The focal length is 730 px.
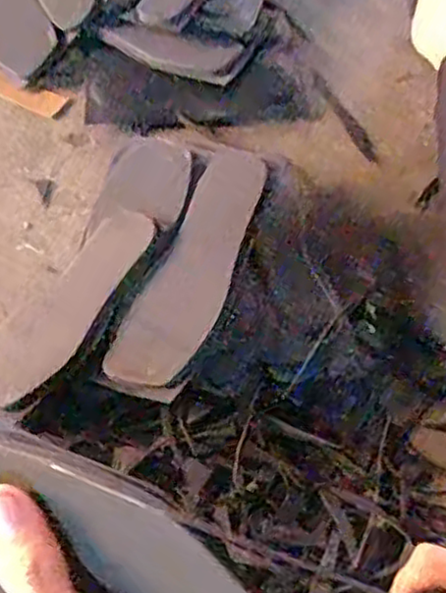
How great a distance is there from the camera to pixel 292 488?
681mm

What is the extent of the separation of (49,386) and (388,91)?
2.116ft

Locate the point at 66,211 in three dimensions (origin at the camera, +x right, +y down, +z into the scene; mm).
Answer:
(-177, -93, 825)

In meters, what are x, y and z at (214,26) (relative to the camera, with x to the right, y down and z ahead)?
(-0.012, -0.304, 0.872)

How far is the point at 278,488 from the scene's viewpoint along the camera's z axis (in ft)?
2.22

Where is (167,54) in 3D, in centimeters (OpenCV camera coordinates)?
(-6.7, -27.8, 88.5)

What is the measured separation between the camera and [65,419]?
655 millimetres

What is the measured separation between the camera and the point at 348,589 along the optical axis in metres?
0.64

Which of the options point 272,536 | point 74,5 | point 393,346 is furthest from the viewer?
point 74,5

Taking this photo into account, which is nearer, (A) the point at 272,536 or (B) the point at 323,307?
(A) the point at 272,536

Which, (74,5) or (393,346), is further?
(74,5)

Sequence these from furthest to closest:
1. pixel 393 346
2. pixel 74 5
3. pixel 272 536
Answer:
1. pixel 74 5
2. pixel 393 346
3. pixel 272 536

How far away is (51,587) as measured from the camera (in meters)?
0.24

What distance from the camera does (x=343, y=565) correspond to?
0.65 meters

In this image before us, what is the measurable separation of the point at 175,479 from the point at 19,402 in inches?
6.29

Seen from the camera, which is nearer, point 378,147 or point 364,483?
point 364,483

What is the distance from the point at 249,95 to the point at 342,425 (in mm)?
413

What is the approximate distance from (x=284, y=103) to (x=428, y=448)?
0.43 meters

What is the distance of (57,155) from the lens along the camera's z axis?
2.828 ft

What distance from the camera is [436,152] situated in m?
0.85

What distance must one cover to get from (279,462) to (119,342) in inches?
7.54

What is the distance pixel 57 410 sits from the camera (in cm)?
65.4

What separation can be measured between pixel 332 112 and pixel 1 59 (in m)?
0.41
